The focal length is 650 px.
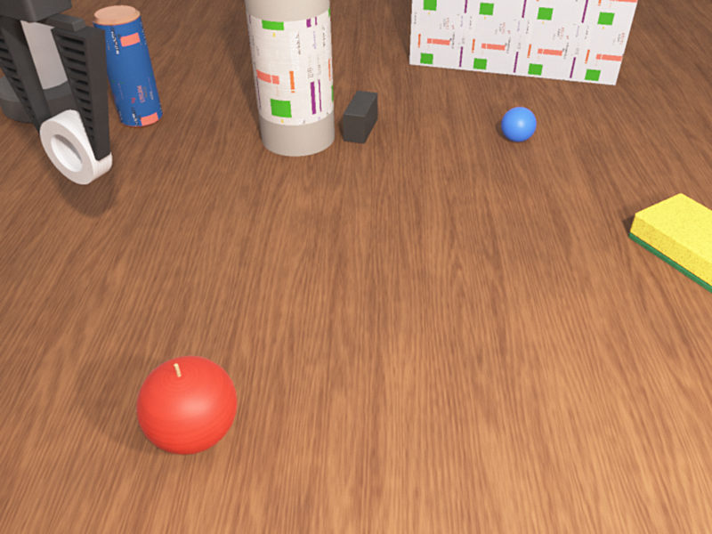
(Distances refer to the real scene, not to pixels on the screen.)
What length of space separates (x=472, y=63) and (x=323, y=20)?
314 millimetres

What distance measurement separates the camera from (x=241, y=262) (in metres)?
0.607

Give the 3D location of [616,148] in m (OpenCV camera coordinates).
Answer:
(0.303, -0.138, 0.755)

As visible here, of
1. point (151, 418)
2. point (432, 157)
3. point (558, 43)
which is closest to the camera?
point (151, 418)

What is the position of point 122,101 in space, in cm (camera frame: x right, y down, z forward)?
(-28.1, -20.0, 77.9)

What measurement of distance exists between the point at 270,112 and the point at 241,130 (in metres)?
0.088

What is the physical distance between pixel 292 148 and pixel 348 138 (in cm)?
7.1

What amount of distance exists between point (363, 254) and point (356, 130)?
20.7cm

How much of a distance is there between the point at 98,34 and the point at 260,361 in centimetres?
26.1

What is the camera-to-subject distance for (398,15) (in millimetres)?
1088

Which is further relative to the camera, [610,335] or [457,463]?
[610,335]

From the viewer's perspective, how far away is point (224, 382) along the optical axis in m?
0.437

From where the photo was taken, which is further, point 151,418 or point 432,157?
point 432,157

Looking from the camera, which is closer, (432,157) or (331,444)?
(331,444)

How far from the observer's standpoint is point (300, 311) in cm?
55.8

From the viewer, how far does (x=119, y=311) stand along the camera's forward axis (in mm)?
561

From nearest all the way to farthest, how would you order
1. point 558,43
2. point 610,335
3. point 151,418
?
point 151,418 < point 610,335 < point 558,43

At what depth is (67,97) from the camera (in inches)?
31.92

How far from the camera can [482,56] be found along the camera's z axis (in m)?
0.902

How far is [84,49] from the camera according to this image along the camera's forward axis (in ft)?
1.376

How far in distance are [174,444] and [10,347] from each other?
8.06 inches

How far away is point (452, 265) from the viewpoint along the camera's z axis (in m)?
0.600

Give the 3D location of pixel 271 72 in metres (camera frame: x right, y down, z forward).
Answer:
(-0.090, -0.207, 0.689)
